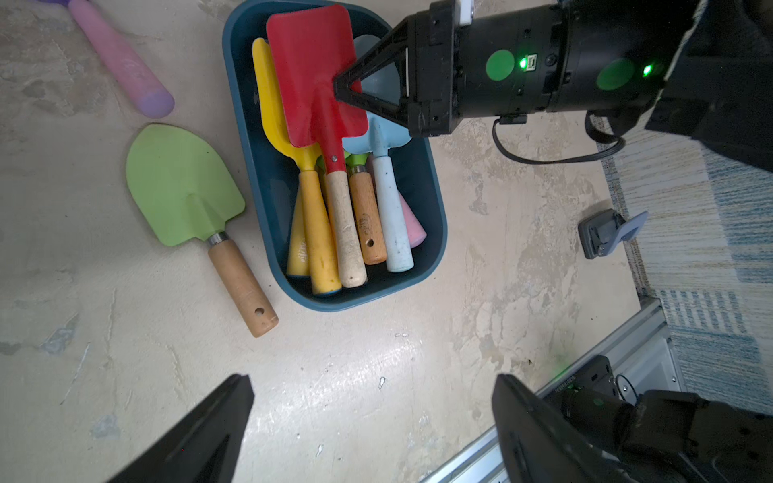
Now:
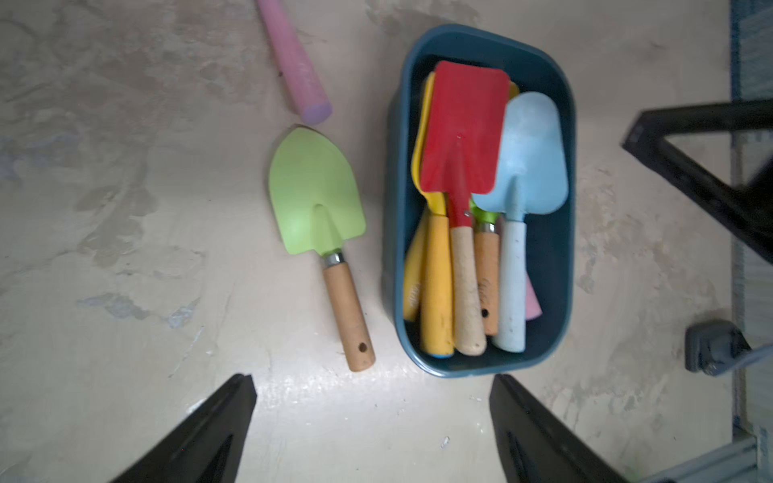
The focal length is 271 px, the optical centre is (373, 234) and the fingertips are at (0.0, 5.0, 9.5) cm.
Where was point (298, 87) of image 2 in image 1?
[128, 83]
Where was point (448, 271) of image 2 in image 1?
[323, 218]
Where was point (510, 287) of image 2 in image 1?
[389, 215]
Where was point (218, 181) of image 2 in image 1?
[70, 195]
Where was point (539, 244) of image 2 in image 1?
[415, 175]
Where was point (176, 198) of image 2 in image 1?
[25, 222]
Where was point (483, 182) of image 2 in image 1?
[349, 125]
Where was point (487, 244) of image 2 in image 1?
[360, 183]
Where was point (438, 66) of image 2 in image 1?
[269, 22]
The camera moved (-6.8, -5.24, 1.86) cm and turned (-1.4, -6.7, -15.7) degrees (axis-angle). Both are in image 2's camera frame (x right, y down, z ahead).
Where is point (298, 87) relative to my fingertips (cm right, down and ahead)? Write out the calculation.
In image 1: (128, 83)
Lens distortion: small
With the camera's turn undone = (128, 83) rotated by (1.4, 6.7, 15.7) degrees = (222, 34)
Shift in x = 222 - 298 = -76 px
Pixels from centre = 222 - 373 = -151 px
Depth = (focal length * move right - pixels from centre * move ahead) / shift = (271 * (-6.8) - (-151) * 1.86) / (-76) = (-1842.8 - (-280.86)) / (-76) = -1561.94 / (-76) = 20.6 cm
Right of the camera ≈ -5.7 cm
Down from the camera ≈ -10.5 cm
Offset = (right, down, depth) - fingertips = (-5.7, -10.5, 20.6) - (0.0, 5.0, 9.5) = (-5.7, -15.5, 11.1) cm
Between the fingers? no
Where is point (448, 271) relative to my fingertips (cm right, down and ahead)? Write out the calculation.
In image 1: (323, 218)
Lens distortion: small
With the camera's turn undone = (323, 218) rotated by (1.4, 6.7, 15.7) degrees = (362, 203)
Shift in x = 362 - 448 = -86 px
Pixels from centre = 362 - 373 = -11 px
Depth = (focal length * move right - pixels from centre * move ahead) / shift = (271 * (-6.8) - (-11) * 1.86) / (-86) = (-1842.8 - (-20.46)) / (-86) = -1822.34 / (-86) = 21.2 cm
Right of the camera ≈ 5.9 cm
Down from the camera ≈ 2.7 cm
Offset = (right, down, depth) - fingertips = (5.9, 2.7, 21.2) - (0.0, 5.0, 9.5) = (5.9, -2.3, 11.7) cm
Between the fingers? no
